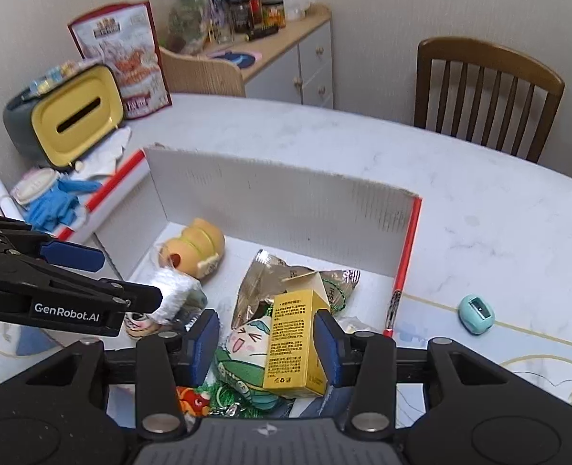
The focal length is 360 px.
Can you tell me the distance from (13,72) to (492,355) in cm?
85.0

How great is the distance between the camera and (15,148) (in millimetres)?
541

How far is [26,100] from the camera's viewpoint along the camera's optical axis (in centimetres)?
43.8

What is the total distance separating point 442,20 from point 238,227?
962mm

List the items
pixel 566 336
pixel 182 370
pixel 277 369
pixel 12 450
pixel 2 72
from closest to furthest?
pixel 12 450 → pixel 182 370 → pixel 277 369 → pixel 566 336 → pixel 2 72

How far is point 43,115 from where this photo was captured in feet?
1.447

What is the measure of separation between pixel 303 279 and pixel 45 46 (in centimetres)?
69.9

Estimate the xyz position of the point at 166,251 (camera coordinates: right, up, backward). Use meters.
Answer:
(-0.110, -0.017, -0.318)

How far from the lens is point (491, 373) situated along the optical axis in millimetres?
69

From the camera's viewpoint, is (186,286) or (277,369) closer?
(277,369)

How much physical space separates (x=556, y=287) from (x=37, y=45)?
0.927m

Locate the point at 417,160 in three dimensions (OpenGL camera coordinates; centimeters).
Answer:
(18.5, 10.0, -47.2)

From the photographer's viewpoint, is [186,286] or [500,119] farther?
[500,119]

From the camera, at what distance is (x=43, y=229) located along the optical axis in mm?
425

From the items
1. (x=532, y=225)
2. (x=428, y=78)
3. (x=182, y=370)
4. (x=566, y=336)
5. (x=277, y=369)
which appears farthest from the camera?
(x=428, y=78)

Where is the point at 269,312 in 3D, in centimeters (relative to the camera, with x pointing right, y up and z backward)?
(-1.3, -6.2, -27.2)

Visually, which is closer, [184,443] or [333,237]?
[184,443]

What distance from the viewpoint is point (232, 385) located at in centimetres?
25.2

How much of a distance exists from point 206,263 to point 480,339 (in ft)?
0.881

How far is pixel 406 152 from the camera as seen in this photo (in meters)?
0.485

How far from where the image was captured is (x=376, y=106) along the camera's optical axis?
3.893 ft

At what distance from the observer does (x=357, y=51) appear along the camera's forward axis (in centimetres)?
106.9

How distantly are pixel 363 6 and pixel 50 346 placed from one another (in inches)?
45.68
